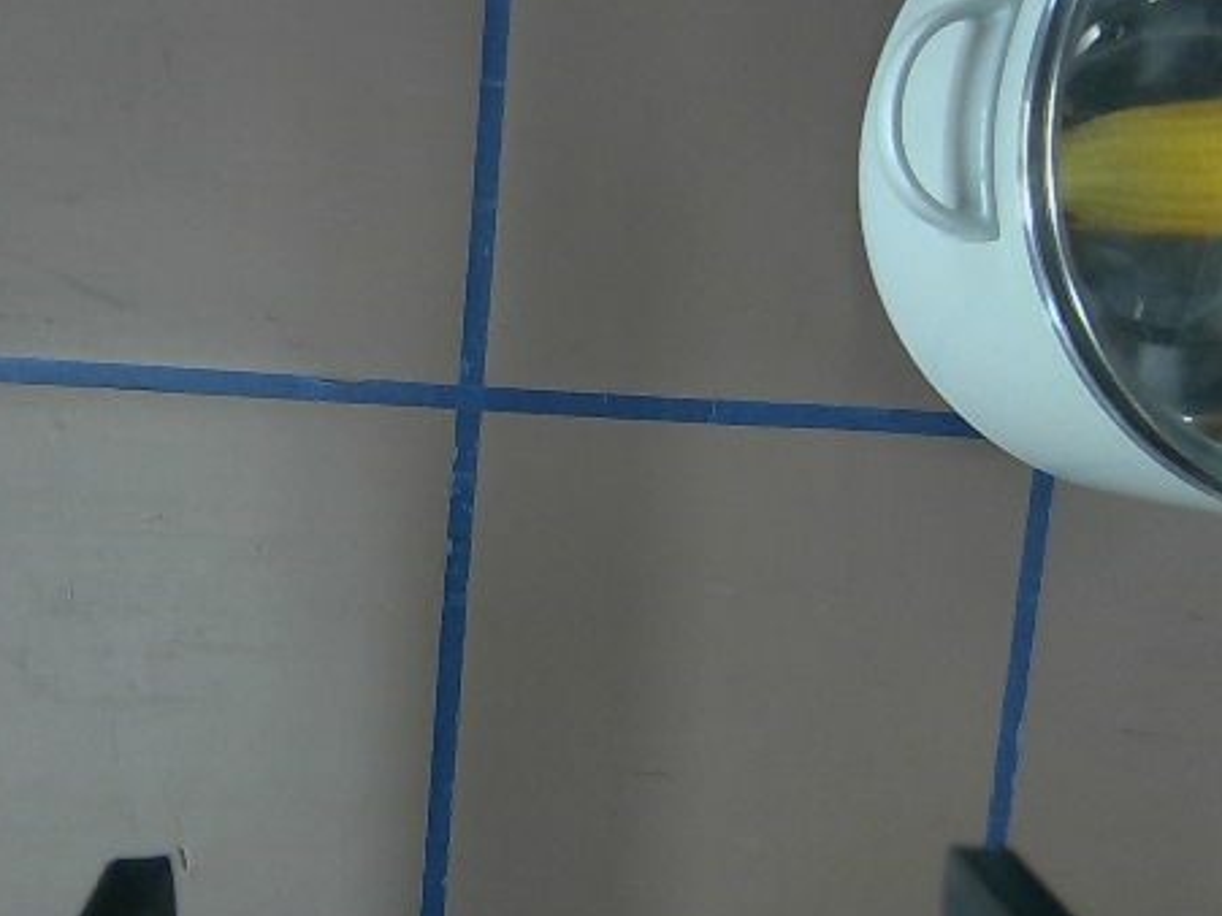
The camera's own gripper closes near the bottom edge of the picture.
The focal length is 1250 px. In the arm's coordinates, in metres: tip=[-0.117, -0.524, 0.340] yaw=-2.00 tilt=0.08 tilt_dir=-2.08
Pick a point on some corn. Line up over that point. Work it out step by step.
Corn: at (1198, 166)
Spot straight below the gripper: (419, 480)
Error right in the image ≈ 0.257 m
Error up in the image ≈ 0.114 m
Image right, in the arm's axes = (cos(yaw), sin(yaw)) = (cos(-2.00), sin(-2.00)) = (-0.416, -0.909)
Image up, in the arm's axes = (-sin(yaw), cos(yaw)) = (0.909, -0.416)
Move = error right × image right + error up × image up = 0.257 × (-0.416, -0.909) + 0.114 × (0.909, -0.416) = (-0.003, -0.281) m
Target = tip + move = (-0.117, -0.524) + (-0.003, -0.281) = (-0.120, -0.805) m
Distance to move = √((-0.003)² + (-0.281)²) = 0.281 m
Already lined up (within 0.02 m)? 0.281 ≥ 0.02, so no
